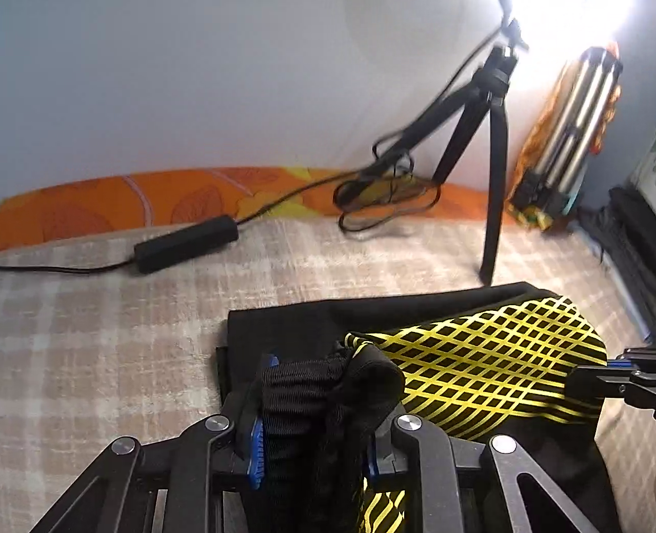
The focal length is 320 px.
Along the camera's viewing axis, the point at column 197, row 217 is 22.9 cm out.
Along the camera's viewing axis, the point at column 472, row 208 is 35.2 cm out.
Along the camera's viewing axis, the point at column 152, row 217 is 21.6 cm out.
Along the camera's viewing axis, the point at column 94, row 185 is 22.7 cm out.
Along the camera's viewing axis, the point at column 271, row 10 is 18.2 cm out.
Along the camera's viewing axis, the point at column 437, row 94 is 27.5 cm out.
